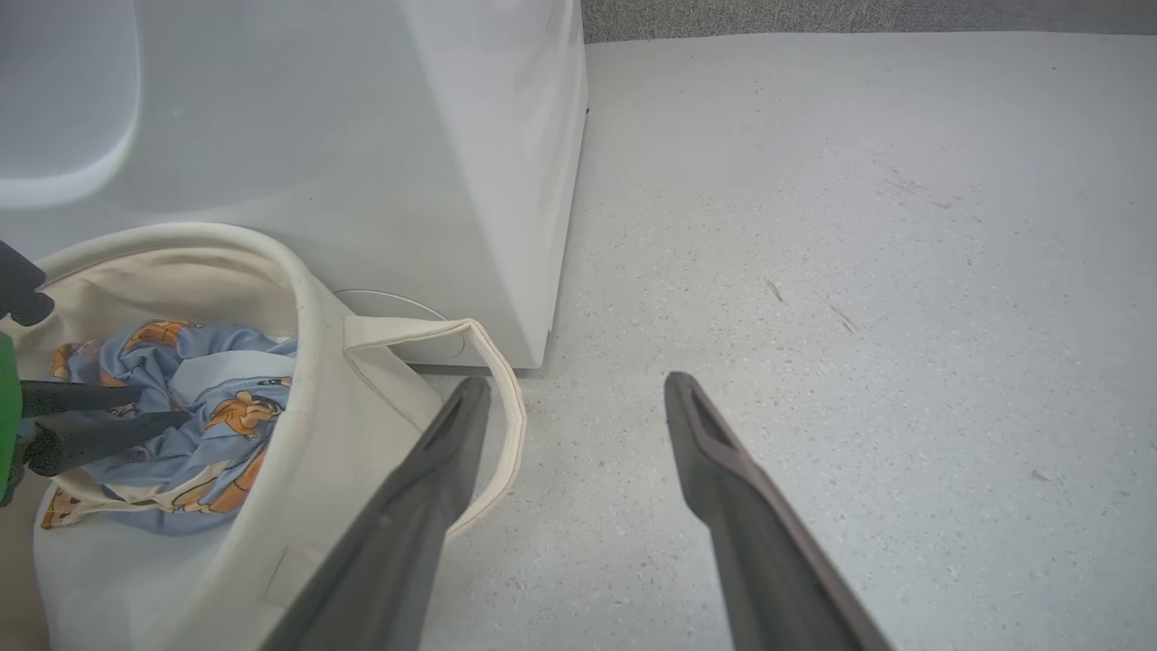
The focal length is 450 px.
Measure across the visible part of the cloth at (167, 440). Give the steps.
Physical size ≈ 13.7 cm
Edge pixels: (162, 533), (175, 321)
Size in the image = √((175 − 162)² + (533 − 321)²) = 212 px
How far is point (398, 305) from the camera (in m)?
0.33
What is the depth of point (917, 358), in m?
0.41
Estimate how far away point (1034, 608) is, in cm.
29.2
